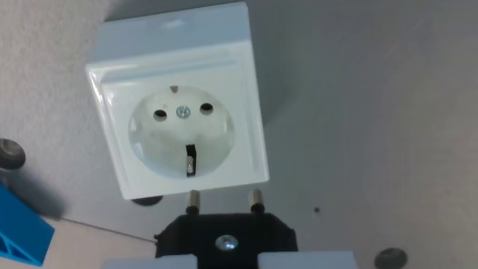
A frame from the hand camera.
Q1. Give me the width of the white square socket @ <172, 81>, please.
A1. Roughly 5.9 centimeters

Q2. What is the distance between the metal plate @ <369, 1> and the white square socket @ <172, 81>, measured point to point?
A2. Roughly 9.4 centimeters

